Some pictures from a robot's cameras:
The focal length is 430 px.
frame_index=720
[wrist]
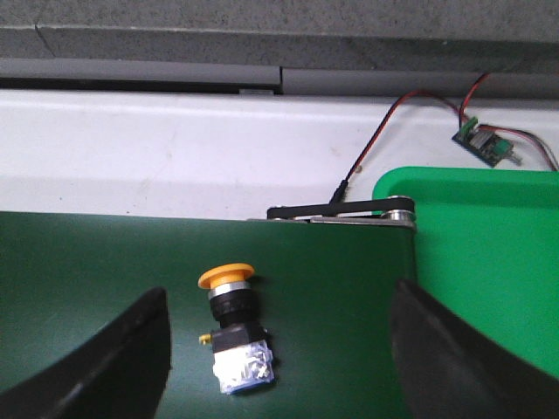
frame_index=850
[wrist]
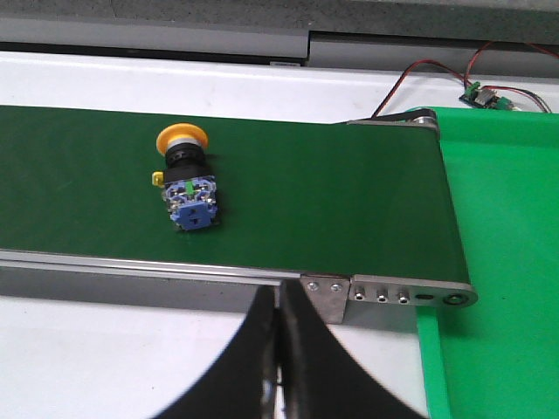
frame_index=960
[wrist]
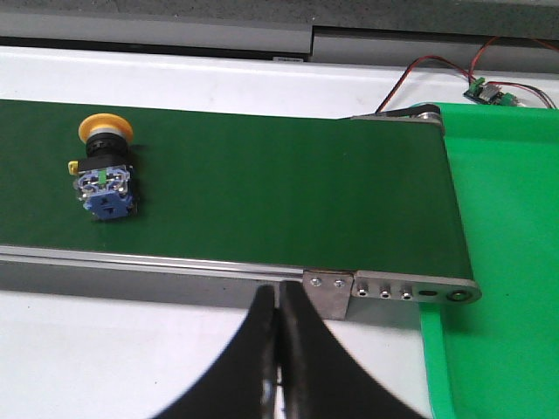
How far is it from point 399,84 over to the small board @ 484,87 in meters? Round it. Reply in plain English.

The Euclidean distance from point 399,84 to the small board @ 484,87 measures 0.10m.

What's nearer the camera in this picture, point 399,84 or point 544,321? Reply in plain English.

Of point 399,84 and point 544,321, the lower depth value goes to point 544,321.

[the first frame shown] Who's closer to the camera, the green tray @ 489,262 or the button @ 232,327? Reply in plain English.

From the camera's viewpoint, the closer of the green tray @ 489,262 and the button @ 232,327 is the button.

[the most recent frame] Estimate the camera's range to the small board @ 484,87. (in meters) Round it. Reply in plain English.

The distance between the lens and the small board @ 484,87 is 0.49m.

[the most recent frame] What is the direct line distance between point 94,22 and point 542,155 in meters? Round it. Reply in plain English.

The segment joining point 94,22 and point 542,155 has a length of 0.53m.

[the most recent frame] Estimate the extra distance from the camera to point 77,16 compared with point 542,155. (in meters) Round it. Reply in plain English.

The front-to-back separation from point 542,155 back to point 77,16 is 0.09m.

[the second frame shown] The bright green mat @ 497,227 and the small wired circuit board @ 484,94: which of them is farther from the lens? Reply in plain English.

Of the pair the bright green mat @ 497,227 and the small wired circuit board @ 484,94, the one farther out is the small wired circuit board.

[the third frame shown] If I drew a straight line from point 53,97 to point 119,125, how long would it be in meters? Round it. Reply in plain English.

The direct distance between point 53,97 and point 119,125 works out to 0.23m.

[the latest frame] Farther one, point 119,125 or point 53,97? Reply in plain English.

Comparing how far point 119,125 and point 53,97 are from the camera, the farther is point 53,97.

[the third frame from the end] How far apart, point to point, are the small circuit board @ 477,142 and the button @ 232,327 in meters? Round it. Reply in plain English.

The small circuit board @ 477,142 and the button @ 232,327 are 0.31m apart.

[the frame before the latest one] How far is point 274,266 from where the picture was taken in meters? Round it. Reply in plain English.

The z-distance from the camera to point 274,266 is 0.29m.

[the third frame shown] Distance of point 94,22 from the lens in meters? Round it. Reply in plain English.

Looking through the camera, point 94,22 is about 0.54m away.

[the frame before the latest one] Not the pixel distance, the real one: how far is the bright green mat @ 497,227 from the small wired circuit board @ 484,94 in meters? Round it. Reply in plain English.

A string stretched from the bright green mat @ 497,227 to the small wired circuit board @ 484,94 would measure 0.19m.

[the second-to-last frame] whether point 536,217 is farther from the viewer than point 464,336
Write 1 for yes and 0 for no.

1

